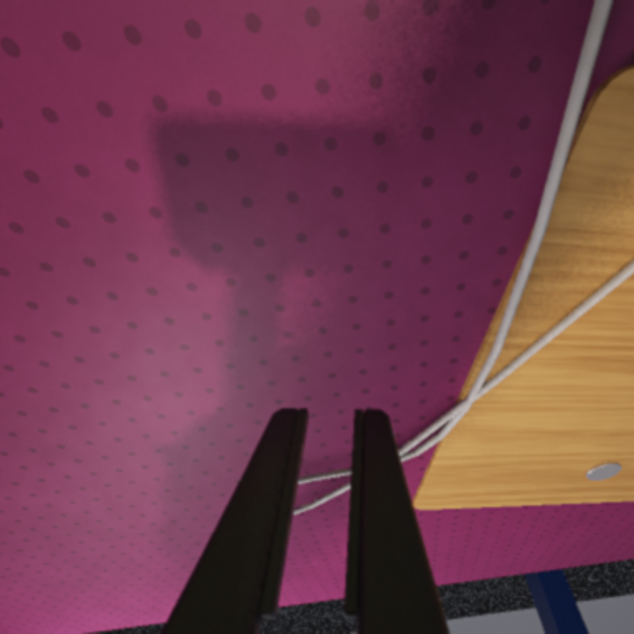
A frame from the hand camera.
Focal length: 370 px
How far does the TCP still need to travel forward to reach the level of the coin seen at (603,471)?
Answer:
The coin seen at (603,471) is 2.6 in ahead.
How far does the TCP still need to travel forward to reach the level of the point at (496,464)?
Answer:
The point at (496,464) is 2.4 in ahead.
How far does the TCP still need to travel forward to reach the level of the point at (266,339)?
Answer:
The point at (266,339) is 2.0 in ahead.
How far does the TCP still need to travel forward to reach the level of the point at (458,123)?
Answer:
The point at (458,123) is 2.3 in ahead.
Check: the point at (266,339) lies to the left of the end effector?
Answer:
Yep.
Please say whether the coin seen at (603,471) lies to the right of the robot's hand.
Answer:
Yep.
